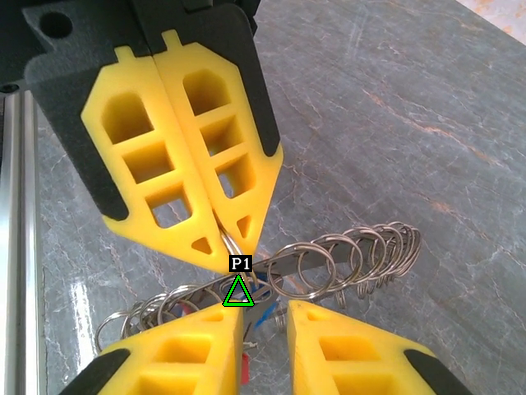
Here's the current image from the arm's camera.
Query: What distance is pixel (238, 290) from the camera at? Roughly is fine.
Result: About 11 cm.
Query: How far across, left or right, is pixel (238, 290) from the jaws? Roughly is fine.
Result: Left 1 cm.
